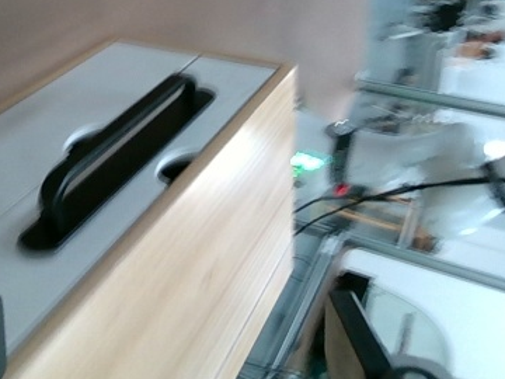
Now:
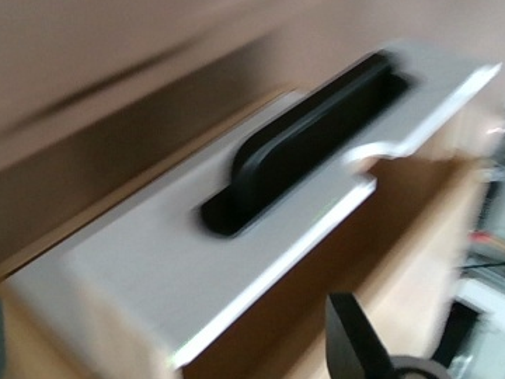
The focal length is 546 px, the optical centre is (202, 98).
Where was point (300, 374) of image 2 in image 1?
[116, 249]
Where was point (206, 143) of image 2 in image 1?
[28, 94]
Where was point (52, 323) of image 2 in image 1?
out of view
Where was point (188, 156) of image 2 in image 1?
[9, 107]
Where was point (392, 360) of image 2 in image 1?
on the gripper
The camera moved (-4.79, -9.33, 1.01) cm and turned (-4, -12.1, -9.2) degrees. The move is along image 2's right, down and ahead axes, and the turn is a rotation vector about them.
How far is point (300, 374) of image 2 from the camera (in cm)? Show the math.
Same point in image 1: (116, 249)
Lens distortion: small
Corrected for the turn = (116, 249) rotated by (4, 12.1, 9.2) degrees = (213, 201)
Shift in y = 201 − 374 = -173 px
Pixels from centre = 201 − 98 = 103 px
Depth = (focal length × move down − pixels from centre × move ahead) / shift = (546 × (-9.33) − 103 × 1.01) / (-173) = (-5094.18 − 104.03) / (-173) = -5198.21 / (-173) = 30.0 cm
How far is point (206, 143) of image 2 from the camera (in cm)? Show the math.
Same point in image 1: (28, 94)
Lens distortion: small
Corrected for the turn = (28, 94) rotated by (4, 12.1, 9.2) degrees = (154, 39)
Shift in y = 39 − 143 = -104 px
Pixels from centre = 39 − 98 = -59 px
Depth = (focal length × move down − pixels from centre × move ahead) / shift = (546 × (-9.33) − (-59) × 1.01) / (-104) = (-5094.18 − (-59.59)) / (-104) = -5034.59 / (-104) = 48.4 cm
